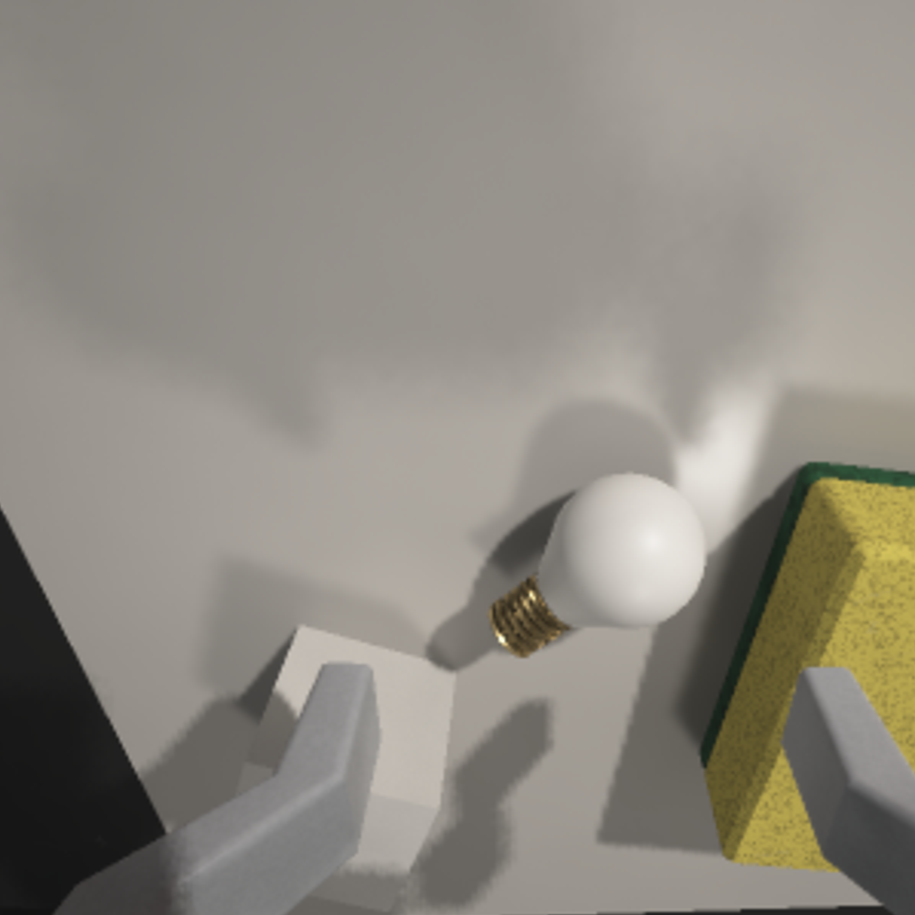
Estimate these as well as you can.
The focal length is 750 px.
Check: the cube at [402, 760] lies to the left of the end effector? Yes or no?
Yes.
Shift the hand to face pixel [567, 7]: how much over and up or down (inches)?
0.1 inches left, then 3.8 inches up.
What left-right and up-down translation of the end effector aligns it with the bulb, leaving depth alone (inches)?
0.2 inches right, then 0.4 inches up.
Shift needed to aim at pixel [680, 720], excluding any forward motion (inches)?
1.2 inches right, then 2.4 inches down.
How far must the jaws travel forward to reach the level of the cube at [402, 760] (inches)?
0.8 inches.
